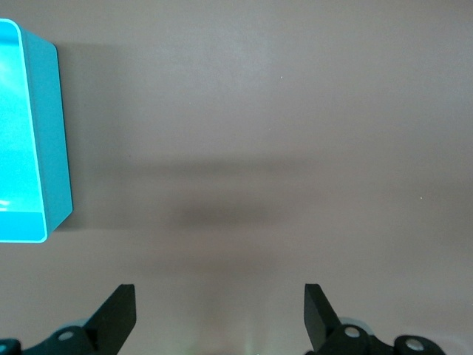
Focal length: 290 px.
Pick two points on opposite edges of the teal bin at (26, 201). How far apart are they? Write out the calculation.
Physical size: about 30.5 cm
Edges: (36, 36), (36, 242)
Apparent size = 242 - 36 = 206 px
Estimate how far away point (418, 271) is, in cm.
59.9
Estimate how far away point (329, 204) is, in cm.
55.3
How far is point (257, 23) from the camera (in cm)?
46.4
